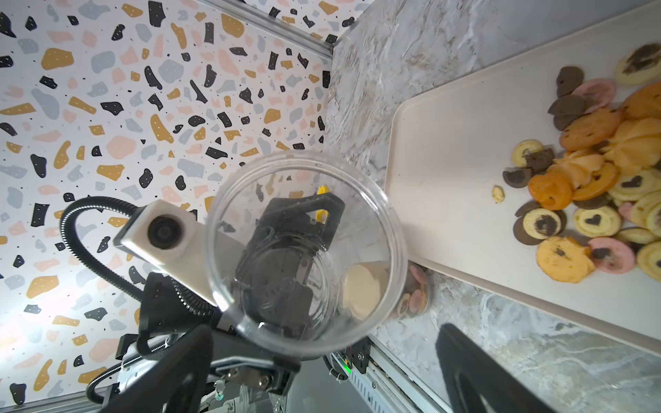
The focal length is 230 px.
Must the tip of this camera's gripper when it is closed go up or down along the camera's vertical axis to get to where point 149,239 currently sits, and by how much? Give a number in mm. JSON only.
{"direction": "up", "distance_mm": 31}

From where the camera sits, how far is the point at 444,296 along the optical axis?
1.143 feet

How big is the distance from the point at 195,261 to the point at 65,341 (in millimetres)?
755

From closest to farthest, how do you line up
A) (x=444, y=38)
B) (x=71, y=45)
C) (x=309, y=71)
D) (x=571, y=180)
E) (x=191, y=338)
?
1. (x=191, y=338)
2. (x=571, y=180)
3. (x=444, y=38)
4. (x=71, y=45)
5. (x=309, y=71)

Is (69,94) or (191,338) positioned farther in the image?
(69,94)

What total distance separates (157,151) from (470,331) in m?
0.793

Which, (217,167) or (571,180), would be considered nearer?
(571,180)

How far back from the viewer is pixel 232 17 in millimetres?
679

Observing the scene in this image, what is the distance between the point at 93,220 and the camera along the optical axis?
0.591 metres

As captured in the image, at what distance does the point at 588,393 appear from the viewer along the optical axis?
0.707 feet

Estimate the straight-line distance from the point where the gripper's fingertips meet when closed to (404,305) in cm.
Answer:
27.7

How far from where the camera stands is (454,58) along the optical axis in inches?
14.49

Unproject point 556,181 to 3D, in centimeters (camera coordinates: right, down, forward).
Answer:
(22.6, -2.1, 22.6)

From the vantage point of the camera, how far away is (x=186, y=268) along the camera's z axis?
6.16 inches

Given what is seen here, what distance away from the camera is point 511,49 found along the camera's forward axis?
0.297 meters

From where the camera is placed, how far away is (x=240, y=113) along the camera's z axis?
0.720 meters

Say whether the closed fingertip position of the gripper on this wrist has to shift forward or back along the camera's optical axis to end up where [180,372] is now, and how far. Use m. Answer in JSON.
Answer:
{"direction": "back", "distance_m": 0.019}

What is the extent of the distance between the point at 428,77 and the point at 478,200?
0.227 metres

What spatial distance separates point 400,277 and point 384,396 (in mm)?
457

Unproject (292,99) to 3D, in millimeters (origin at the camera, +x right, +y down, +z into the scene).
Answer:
(-112, -333, 787)

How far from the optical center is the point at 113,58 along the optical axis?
578 mm

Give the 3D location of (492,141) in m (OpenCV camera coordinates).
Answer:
(0.220, -0.077, 0.303)

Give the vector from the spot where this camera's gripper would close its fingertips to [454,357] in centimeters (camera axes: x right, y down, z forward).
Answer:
(4.6, 0.1, -1.2)

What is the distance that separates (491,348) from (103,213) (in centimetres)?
85.4

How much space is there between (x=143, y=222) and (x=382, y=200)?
14.3 cm

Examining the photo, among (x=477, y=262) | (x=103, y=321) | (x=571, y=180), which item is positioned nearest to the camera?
(x=571, y=180)

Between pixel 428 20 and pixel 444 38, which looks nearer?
pixel 444 38
